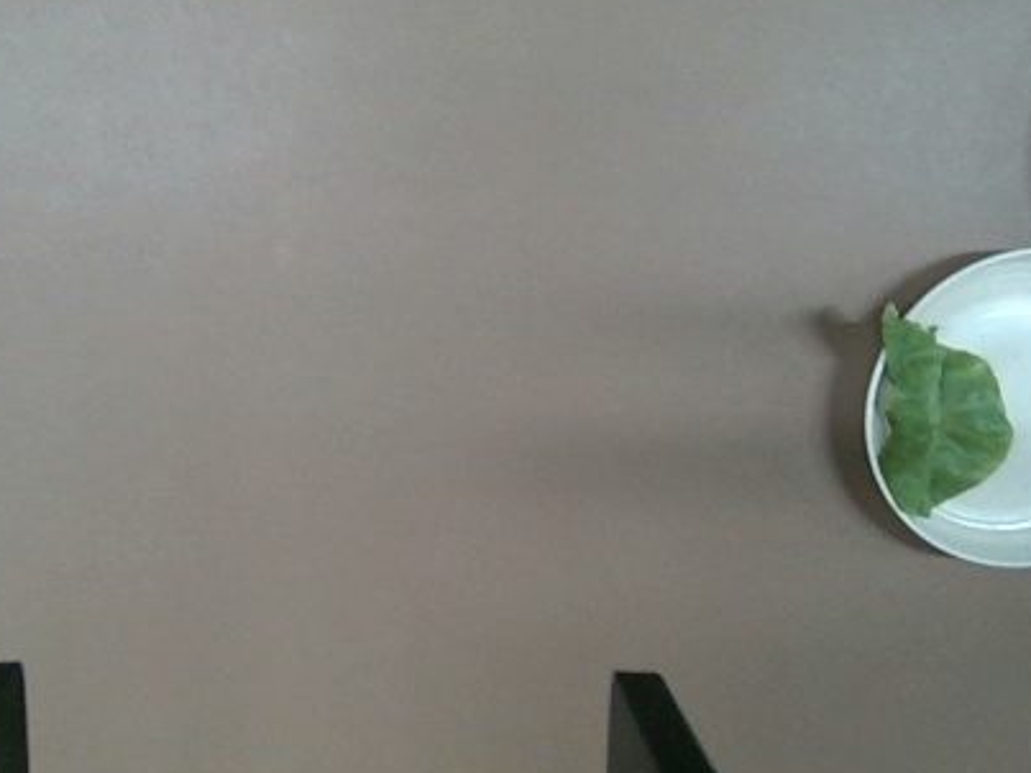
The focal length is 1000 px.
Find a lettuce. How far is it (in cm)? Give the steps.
Position in the image: (945, 418)
Endpoints: (876, 410), (1004, 410)
Apparent span = 1004 - 876 = 128 px
Physical span: about 7.7 cm
Depth = focal length * physical span / apparent span = 1000 * 7.7 / 128 = 60.2 cm
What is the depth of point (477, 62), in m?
0.602
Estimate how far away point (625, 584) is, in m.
0.652
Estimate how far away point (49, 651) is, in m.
0.679
